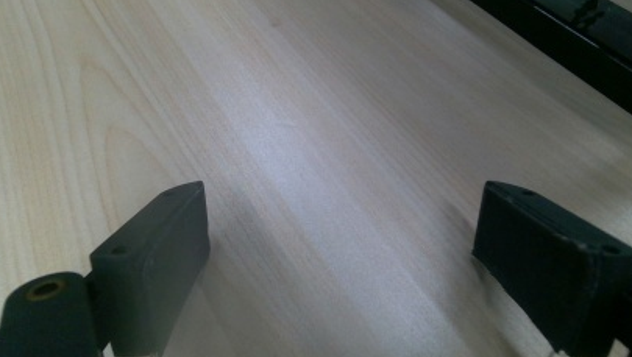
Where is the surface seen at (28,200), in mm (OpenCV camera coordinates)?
(-96, 7, 110)

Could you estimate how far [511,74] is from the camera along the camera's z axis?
13.7 centimetres

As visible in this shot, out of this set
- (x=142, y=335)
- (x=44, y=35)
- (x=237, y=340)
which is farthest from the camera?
(x=44, y=35)

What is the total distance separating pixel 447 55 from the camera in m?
0.14

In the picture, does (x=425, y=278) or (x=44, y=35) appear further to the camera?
(x=44, y=35)

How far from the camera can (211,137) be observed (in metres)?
0.12

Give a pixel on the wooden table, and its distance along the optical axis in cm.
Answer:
(333,111), 12.8 cm

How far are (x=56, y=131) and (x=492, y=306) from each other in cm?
15.8

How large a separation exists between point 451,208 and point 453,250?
0.01 metres

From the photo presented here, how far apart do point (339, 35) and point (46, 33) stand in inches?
5.20

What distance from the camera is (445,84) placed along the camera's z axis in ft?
0.44

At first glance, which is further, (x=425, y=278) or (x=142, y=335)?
(x=425, y=278)

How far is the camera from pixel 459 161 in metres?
0.12

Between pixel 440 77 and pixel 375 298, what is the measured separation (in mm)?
91

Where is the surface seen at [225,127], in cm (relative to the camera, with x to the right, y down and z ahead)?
(-3.4, -1.9, 12.5)

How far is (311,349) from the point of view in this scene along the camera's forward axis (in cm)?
8.9

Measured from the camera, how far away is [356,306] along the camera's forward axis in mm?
94

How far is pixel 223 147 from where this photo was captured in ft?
0.40
